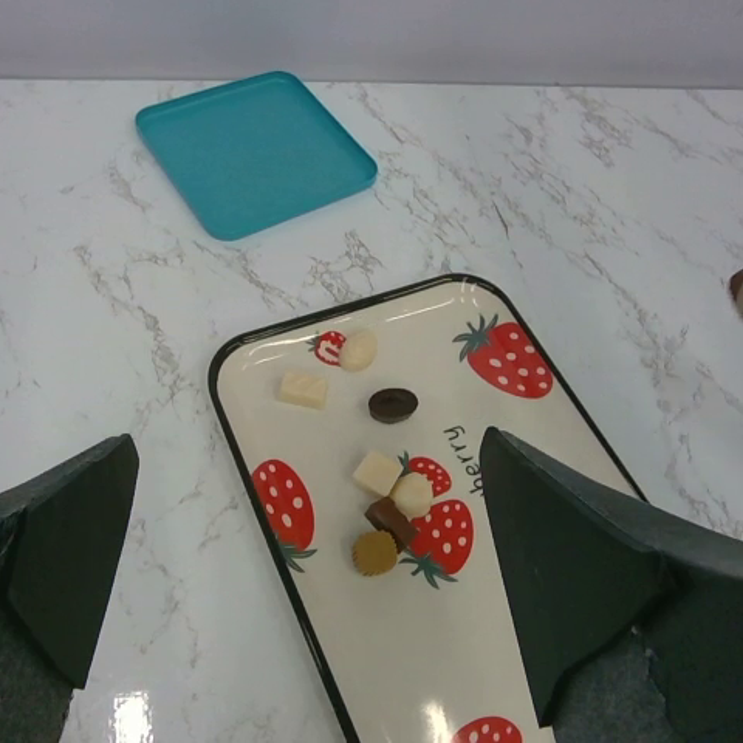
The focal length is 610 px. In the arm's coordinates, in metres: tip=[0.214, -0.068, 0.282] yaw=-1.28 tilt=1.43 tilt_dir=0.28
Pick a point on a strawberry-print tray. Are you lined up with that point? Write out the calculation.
Strawberry-print tray: pixel (415, 649)
Spot straight below the gripper: (261, 629)
Error right in the image: about 0.098 m
Error up in the image: about -0.011 m
Image right, in the arm's axes = (cos(yaw), sin(yaw)) = (cos(-1.28), sin(-1.28)) = (0.287, -0.958)
Image up, in the arm's axes = (-sin(yaw), cos(yaw)) = (0.958, 0.287)
Move = error right * image right + error up * image up = 0.098 * (0.287, -0.958) + (-0.011) * (0.958, 0.287) = (0.018, -0.097) m
Goal = tip + move = (0.214, -0.068) + (0.018, -0.097) = (0.232, -0.165) m
Length of the move = sqrt(0.018^2 + (-0.097)^2) = 0.099 m
Lined up (within 0.02 m)? 0.099 >= 0.02, so no
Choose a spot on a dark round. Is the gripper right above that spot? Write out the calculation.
Dark round: pixel (390, 406)
Spot straight below the gripper: (261, 629)
Error right in the image: about 0.088 m
Error up in the image: about 0.152 m
Image right, in the arm's axes = (cos(yaw), sin(yaw)) = (cos(-1.28), sin(-1.28)) = (0.287, -0.958)
Image up, in the arm's axes = (-sin(yaw), cos(yaw)) = (0.958, 0.287)
Move = error right * image right + error up * image up = 0.088 * (0.287, -0.958) + 0.152 * (0.958, 0.287) = (0.171, -0.041) m
Goal = tip + move = (0.214, -0.068) + (0.171, -0.041) = (0.385, -0.109) m
Length of the move = sqrt(0.171^2 + (-0.041)^2) = 0.176 m
Lined up (within 0.02 m)? 0.176 >= 0.02, so no
